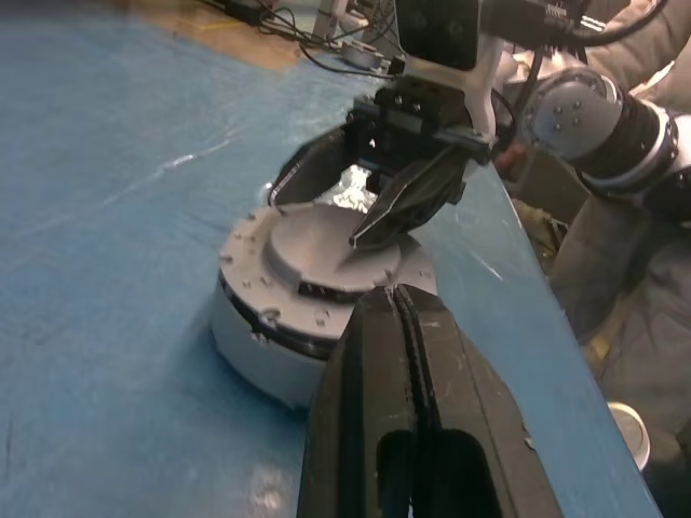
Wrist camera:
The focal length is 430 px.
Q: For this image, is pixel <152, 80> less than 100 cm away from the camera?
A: yep
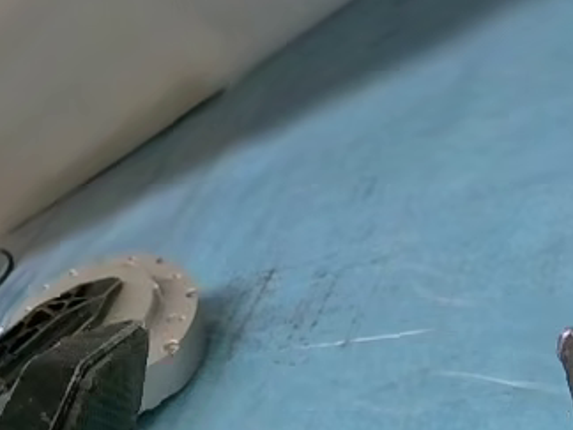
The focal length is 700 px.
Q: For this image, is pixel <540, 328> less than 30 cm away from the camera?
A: yep
